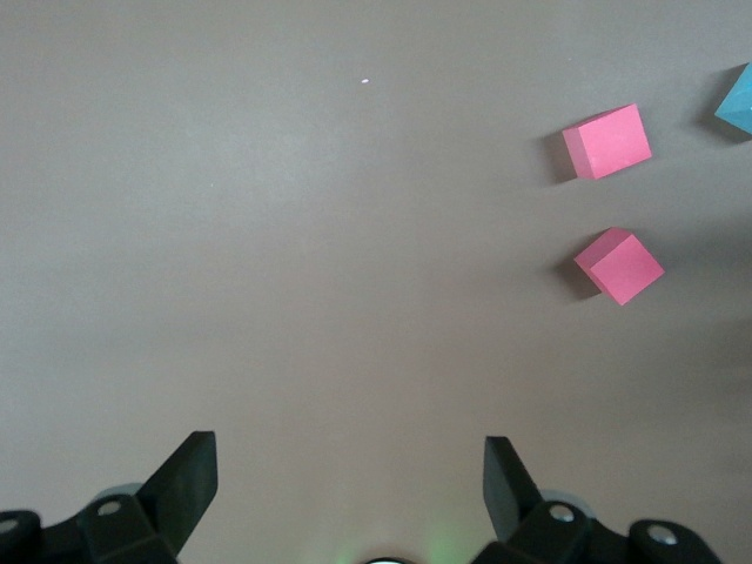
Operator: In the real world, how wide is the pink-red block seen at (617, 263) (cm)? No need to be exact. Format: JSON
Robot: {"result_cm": 6}
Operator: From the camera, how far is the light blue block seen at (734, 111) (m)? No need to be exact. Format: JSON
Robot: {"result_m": 0.48}
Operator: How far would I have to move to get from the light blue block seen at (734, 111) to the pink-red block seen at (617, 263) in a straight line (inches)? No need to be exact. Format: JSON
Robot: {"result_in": 8}
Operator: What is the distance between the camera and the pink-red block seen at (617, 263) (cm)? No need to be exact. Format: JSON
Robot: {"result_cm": 51}
